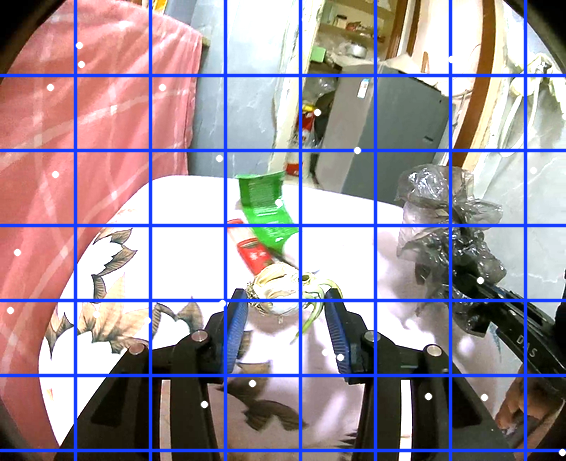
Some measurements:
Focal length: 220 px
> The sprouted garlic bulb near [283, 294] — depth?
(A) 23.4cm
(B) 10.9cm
B
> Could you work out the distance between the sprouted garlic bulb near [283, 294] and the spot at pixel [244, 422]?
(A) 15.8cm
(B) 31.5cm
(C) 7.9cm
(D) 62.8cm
C
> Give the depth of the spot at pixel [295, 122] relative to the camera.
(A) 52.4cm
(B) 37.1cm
A
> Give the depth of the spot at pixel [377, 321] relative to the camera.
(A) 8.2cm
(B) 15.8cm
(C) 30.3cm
B
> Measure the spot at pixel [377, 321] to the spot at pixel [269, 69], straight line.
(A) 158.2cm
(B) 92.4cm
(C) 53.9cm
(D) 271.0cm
C
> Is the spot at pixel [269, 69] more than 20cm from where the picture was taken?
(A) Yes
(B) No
A
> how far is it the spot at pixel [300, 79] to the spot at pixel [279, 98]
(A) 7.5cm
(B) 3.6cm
A
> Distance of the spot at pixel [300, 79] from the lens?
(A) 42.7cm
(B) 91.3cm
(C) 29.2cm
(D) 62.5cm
A
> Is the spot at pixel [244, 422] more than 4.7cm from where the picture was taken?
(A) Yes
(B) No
A
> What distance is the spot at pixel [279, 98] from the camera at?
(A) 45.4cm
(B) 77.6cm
A
